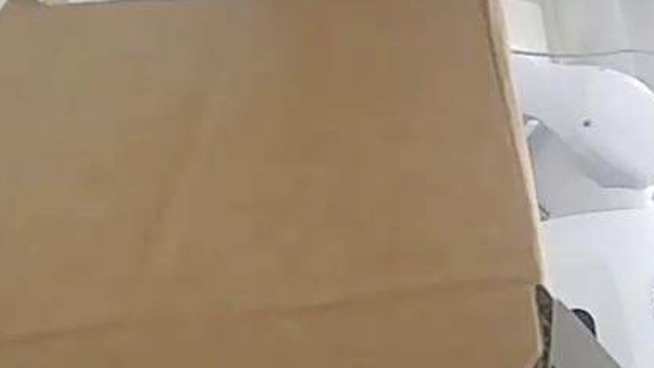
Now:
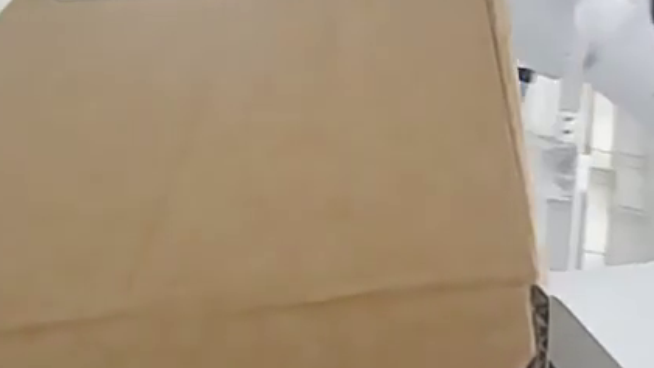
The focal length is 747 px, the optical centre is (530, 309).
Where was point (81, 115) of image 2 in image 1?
moved
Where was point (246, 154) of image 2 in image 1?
moved
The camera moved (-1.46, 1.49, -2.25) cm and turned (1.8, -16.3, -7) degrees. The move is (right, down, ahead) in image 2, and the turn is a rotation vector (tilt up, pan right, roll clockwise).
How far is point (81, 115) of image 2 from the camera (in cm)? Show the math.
Same point in image 1: it moved, so can't triangulate
Depth by eye ≈ 8.0 cm
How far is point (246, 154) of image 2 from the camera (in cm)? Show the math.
Same point in image 1: it moved, so can't triangulate
Depth by eye ≈ 7.6 cm
